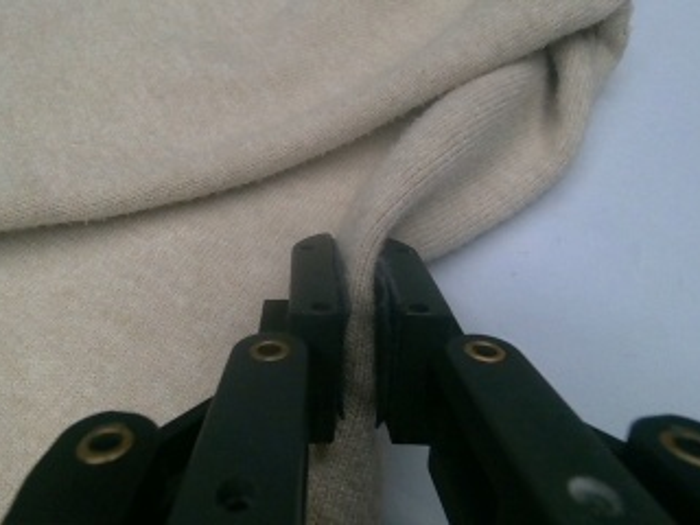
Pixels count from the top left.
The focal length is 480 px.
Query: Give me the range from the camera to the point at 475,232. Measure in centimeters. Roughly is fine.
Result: 10
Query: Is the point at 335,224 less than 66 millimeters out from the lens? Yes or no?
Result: No.
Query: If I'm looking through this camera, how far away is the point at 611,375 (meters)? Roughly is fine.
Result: 0.11
